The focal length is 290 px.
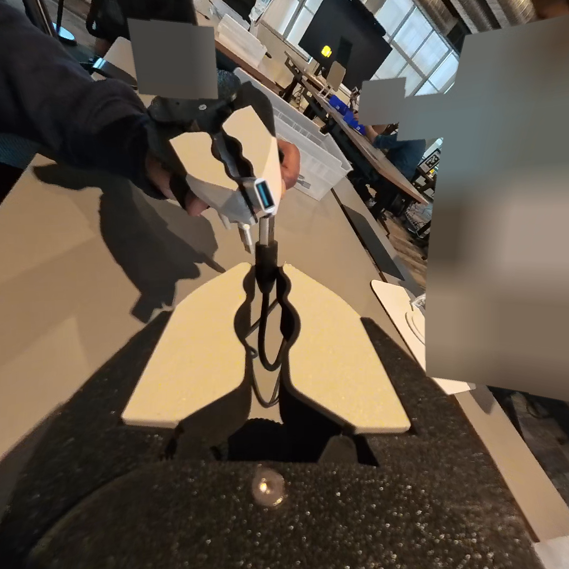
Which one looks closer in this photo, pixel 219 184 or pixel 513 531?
pixel 513 531

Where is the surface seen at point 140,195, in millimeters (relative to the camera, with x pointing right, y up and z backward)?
(-170, 105, -329)

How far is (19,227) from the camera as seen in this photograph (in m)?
0.216

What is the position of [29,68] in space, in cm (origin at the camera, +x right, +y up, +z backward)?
(-23.1, 19.6, -24.5)

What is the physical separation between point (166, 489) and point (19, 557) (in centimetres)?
2.2

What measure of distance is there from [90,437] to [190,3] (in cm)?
24.5

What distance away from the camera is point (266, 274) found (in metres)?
0.133

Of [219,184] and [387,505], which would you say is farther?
[219,184]

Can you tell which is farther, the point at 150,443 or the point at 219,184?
the point at 219,184

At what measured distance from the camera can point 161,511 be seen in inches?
1.78

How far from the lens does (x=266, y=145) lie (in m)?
0.184

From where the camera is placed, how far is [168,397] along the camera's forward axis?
0.219 ft

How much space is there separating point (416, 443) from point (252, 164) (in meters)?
0.164

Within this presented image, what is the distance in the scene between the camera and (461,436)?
0.216 feet

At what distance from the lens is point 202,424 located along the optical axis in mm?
64

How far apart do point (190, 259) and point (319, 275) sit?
21.9cm

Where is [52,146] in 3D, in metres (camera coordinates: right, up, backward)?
(-0.235, 0.140, -0.275)

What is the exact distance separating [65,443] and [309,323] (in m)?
0.067

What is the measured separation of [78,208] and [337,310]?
11.09 inches

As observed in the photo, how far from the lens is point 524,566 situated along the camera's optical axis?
0.048 metres

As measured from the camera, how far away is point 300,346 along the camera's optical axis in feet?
0.277
